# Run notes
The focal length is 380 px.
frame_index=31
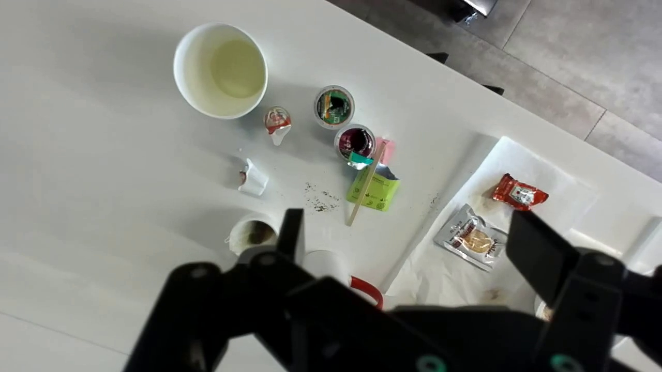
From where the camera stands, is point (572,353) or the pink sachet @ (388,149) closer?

Point (572,353), by the look of it.

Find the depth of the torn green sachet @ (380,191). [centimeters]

Estimated at 50.1 centimeters.

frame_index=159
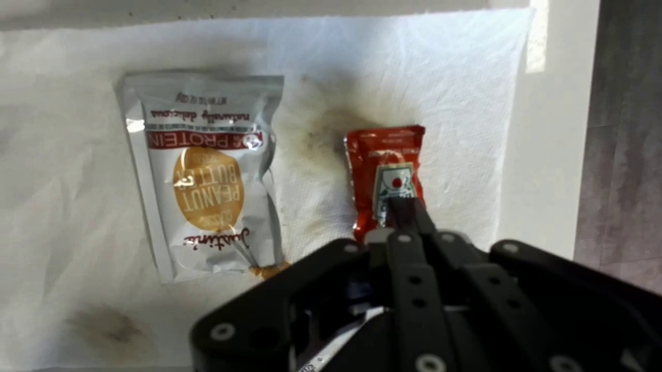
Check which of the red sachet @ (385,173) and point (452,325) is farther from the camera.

It would be the red sachet @ (385,173).

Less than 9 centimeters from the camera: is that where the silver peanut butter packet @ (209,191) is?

No

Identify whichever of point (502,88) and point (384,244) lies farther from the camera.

Point (502,88).

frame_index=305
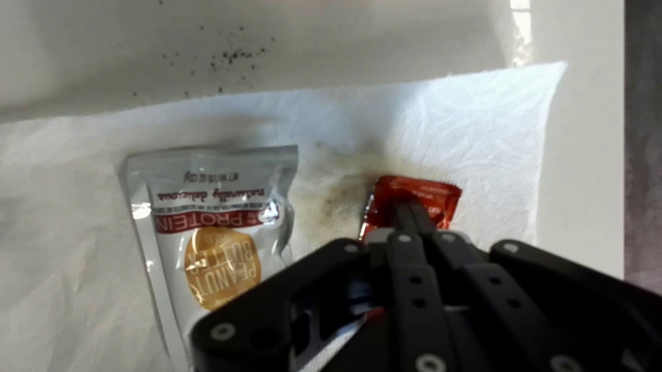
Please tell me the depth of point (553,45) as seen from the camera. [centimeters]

Approximately 15.7 centimeters.

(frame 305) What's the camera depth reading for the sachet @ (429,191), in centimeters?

About 16.5 centimeters from the camera.

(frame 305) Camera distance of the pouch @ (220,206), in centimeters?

Roughly 15.2 centimeters.

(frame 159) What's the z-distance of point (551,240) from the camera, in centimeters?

The depth is 20.3 centimeters.

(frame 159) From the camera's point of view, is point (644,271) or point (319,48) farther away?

It's point (644,271).

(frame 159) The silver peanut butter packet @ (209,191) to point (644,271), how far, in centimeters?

Somewhere around 153.0 centimeters.

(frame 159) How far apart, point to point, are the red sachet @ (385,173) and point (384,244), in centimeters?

About 4.9 centimeters.

